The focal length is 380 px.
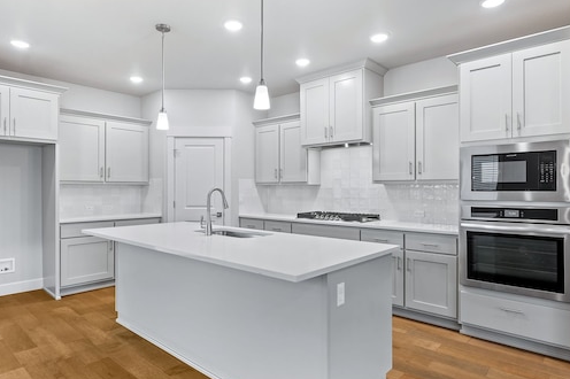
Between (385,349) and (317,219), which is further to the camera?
(317,219)

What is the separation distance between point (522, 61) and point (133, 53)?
3553 millimetres

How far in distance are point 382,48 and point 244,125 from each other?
2.24 meters

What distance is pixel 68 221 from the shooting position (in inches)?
171

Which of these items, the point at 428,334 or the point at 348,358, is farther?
the point at 428,334

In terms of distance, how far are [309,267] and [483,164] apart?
2187 mm

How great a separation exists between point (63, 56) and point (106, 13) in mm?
1327

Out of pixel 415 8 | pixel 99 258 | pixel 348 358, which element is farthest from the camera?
pixel 99 258

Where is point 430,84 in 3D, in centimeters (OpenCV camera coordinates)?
(157, -114, 422)

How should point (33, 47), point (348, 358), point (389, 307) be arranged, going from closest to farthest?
point (348, 358)
point (389, 307)
point (33, 47)

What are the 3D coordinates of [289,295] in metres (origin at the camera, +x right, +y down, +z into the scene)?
(0.02, 0.59, 2.08)

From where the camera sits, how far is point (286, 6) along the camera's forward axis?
2.96 metres

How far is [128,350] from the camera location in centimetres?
293

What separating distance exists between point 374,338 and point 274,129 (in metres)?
3.47

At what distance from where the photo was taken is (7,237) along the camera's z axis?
4390mm

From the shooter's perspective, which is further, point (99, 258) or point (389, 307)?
point (99, 258)

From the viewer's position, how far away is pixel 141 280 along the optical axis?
3.23 meters

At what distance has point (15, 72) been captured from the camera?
14.8ft

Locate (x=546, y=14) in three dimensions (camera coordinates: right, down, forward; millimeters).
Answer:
(2101, -1410, 3181)

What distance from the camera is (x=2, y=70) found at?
4.40 meters

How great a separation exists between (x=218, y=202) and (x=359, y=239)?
7.15 feet

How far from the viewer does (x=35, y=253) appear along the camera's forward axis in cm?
460

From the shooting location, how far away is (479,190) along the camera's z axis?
3.25 metres
